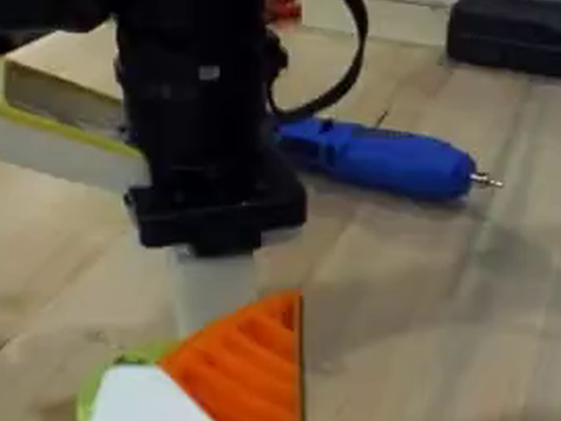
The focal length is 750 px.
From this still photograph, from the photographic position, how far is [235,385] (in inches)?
5.15

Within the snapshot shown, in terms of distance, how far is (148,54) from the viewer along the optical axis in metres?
0.28

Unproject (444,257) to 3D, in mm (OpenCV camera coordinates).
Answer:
(112, 32, 505)

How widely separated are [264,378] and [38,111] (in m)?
0.22

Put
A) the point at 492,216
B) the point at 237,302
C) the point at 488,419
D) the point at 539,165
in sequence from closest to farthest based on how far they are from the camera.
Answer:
the point at 237,302, the point at 488,419, the point at 492,216, the point at 539,165

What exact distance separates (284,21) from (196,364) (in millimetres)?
864

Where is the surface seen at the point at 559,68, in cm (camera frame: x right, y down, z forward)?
(29.2, -14.7, 79.1)

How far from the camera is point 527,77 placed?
0.80m

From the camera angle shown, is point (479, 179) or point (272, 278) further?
point (479, 179)

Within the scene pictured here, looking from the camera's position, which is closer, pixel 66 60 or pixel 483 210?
pixel 483 210

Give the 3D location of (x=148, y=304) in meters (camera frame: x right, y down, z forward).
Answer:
(-0.081, 0.059, 0.459)

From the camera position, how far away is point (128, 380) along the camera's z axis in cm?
12.5

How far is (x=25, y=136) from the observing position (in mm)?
294

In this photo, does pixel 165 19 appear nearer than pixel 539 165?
Yes

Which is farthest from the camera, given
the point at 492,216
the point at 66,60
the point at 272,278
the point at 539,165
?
the point at 66,60

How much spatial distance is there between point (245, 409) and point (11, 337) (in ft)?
1.13

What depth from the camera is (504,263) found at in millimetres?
501

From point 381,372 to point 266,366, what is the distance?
28.4cm

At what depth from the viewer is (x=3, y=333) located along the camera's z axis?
0.43 m

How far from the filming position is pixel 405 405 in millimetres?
386

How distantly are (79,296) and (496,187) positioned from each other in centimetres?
33.0

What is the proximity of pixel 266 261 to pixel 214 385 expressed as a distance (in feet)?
1.22

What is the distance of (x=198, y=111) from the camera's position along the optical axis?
0.29 meters
